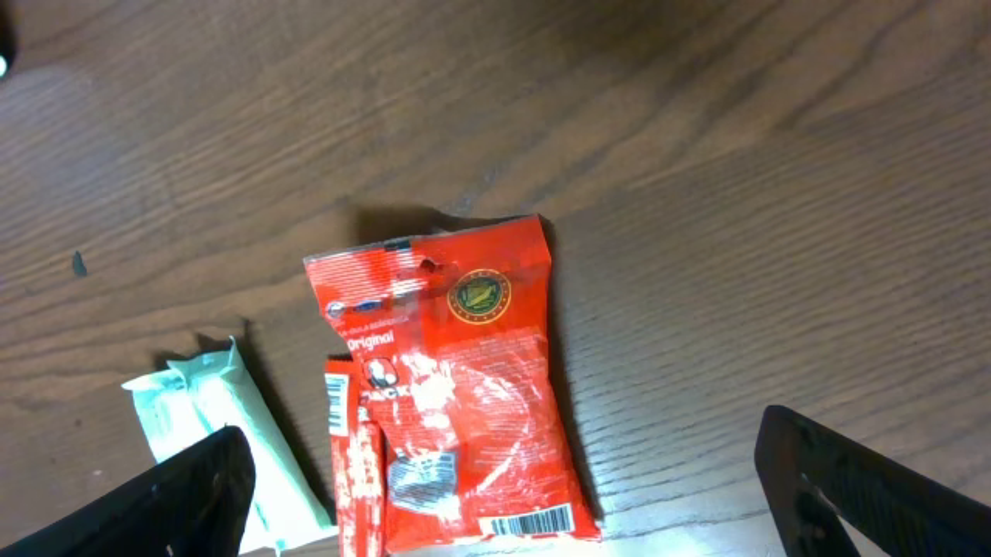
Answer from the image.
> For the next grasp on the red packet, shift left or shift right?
left
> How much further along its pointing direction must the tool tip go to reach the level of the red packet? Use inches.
4 inches
